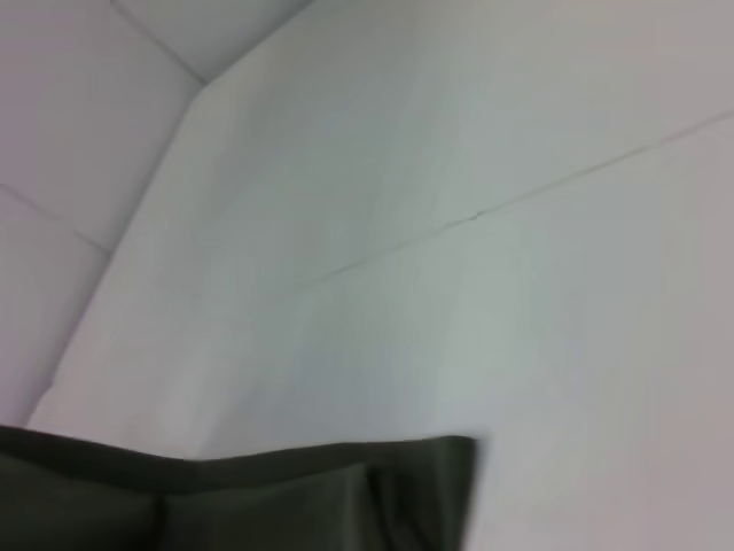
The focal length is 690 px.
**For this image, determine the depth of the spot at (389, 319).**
0.464 m

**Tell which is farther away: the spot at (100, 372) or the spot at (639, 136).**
The spot at (100, 372)

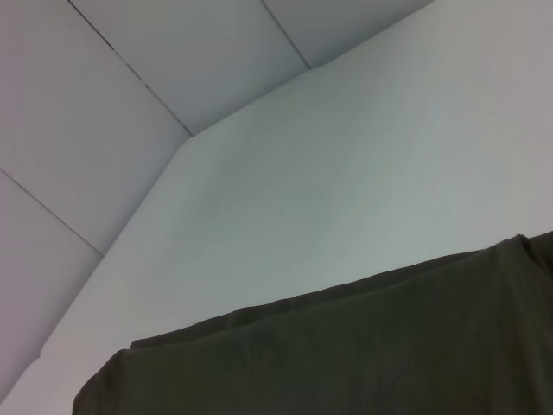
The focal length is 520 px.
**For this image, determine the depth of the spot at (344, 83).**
0.818 m

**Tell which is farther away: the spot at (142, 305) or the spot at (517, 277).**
The spot at (142, 305)

